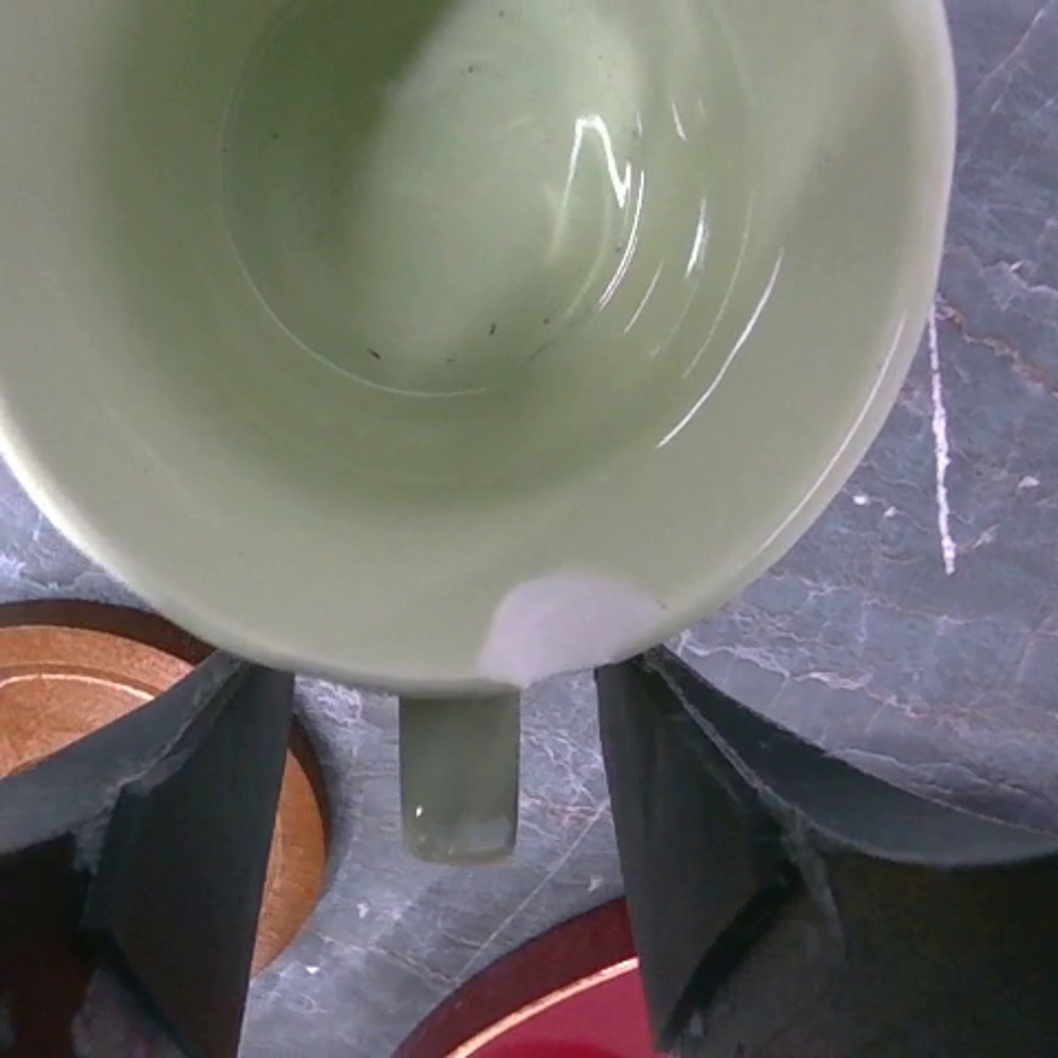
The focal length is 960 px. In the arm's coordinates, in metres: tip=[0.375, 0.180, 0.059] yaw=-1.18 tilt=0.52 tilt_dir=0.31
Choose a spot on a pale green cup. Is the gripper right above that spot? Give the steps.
Pale green cup: at (428, 285)
Going straight down, the gripper lands at: (443, 639)
Error right in the image ≈ -0.001 m
Error up in the image ≈ 0.051 m
Image right, in the arm's axes = (cos(yaw), sin(yaw)) = (cos(-1.18), sin(-1.18)) = (0.381, -0.925)
Image up, in the arm's axes = (-sin(yaw), cos(yaw)) = (0.925, 0.381)
Move = error right × image right + error up × image up = -0.001 × (0.381, -0.925) + 0.051 × (0.925, 0.381) = (0.047, 0.020) m
New position = tip + move = (0.375, 0.180) + (0.047, 0.020) = (0.422, 0.200) m
Length of the move = √(0.047² + 0.020²) = 0.051 m
Lined up (within 0.02 m)? 0.051 ≥ 0.02, so no
